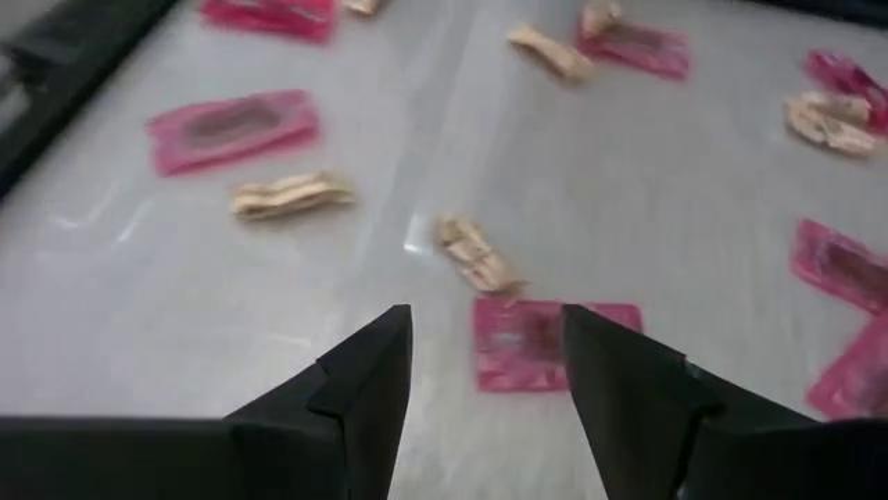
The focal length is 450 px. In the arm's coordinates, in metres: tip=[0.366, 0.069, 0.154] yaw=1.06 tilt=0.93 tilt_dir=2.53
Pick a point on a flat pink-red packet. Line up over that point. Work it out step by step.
Flat pink-red packet: pixel (534, 340)
Where the gripper would land: (432, 448)
Gap right in the image ≈ 0.060 m
Gap up in the image ≈ 0.060 m
Image right, in the arm's axes = (cos(yaw), sin(yaw)) = (cos(1.06), sin(1.06)) = (0.489, 0.872)
Image up, in the arm's axes = (-sin(yaw), cos(yaw)) = (-0.872, 0.489)
Move = gap right × image right + gap up × image up = 0.060 × (0.489, 0.872) + 0.060 × (-0.872, 0.489) = (-0.023, 0.082) m
New position = tip + move = (0.366, 0.069) + (-0.023, 0.082) = (0.343, 0.151) m
Distance to move = √((-0.023)² + 0.082²) = 0.085 m
Lined up to begin with (within 0.02 m)? 0.085 ≥ 0.02, so no
